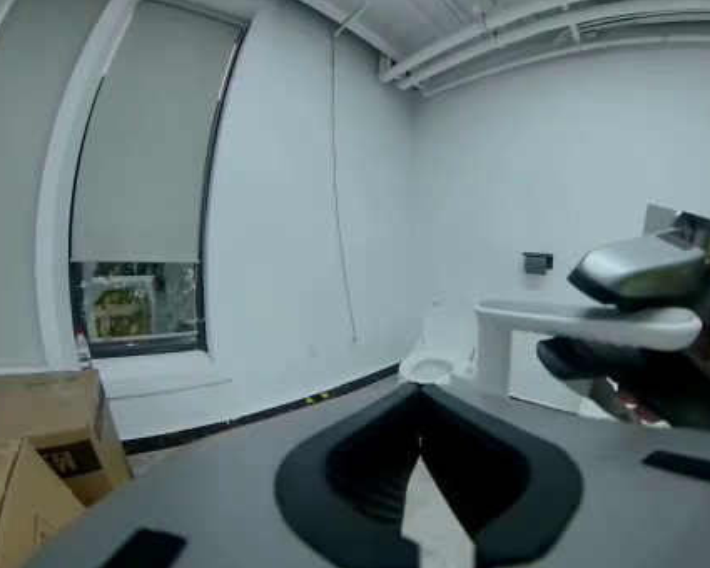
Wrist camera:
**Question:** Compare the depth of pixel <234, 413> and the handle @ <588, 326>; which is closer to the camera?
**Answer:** The handle @ <588, 326>

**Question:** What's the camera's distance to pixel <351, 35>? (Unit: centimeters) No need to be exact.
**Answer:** Approx. 147 centimeters

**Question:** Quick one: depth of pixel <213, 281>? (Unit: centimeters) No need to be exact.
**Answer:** Approx. 127 centimeters

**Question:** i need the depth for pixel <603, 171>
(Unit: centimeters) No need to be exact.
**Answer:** Approx. 93 centimeters

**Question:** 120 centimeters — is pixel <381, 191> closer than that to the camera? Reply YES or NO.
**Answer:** NO

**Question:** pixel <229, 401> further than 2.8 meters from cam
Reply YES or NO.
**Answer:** NO

